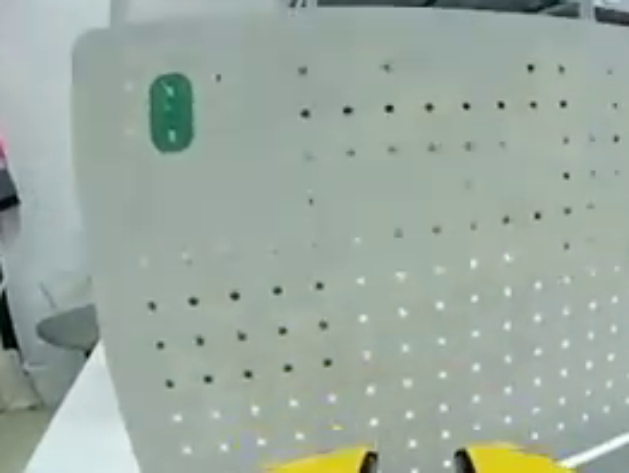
In terms of distance to the camera, between the point at <344, 418> and the green tag located at <171, 111> the larger belongs to the point at <344, 418>.
The depth of the white perforated mounting plate located at <442, 248> is 31.7 cm.
The distance from the camera to the point at <286, 282> is 30.6 cm.
The point at <85, 277> and the point at <150, 205> differ in depth, and the closer of them is the point at <150, 205>.
The scene depth at the point at <229, 262> is 29.8 cm.
The distance from the camera to the point at <226, 87> comes out to 28.2 cm.
Looking through the camera, the point at <190, 99> is about 28.0 cm away.
